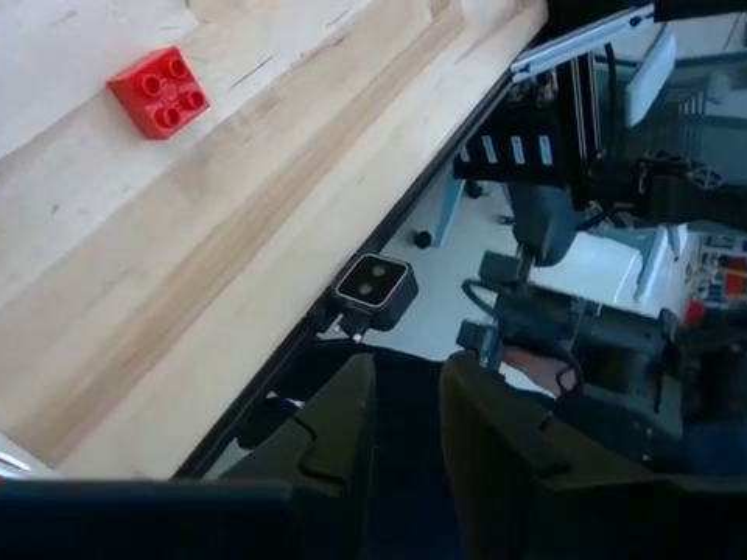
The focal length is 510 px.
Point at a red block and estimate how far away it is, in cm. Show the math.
Pixel: (156, 87)
Edges: (129, 115), (191, 73)
Apparent size = √((191 - 129)² + (115 - 73)²) = 75 px
Real size ≈ 3.6 cm
Distance from the camera = focal length × real size / apparent size = 510 × 3.6 / 75 = 24.5 cm
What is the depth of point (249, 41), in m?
0.286
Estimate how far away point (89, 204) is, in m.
0.237
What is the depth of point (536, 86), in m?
0.634
